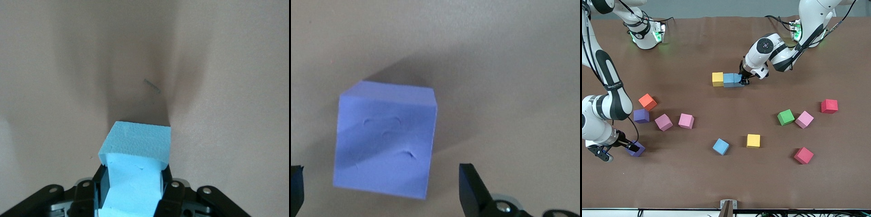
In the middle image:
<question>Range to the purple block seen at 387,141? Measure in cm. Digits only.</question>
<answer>16.4</answer>
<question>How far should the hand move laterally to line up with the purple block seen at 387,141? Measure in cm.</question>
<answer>right: 0.4</answer>
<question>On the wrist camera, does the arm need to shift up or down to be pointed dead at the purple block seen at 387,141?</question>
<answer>up</answer>
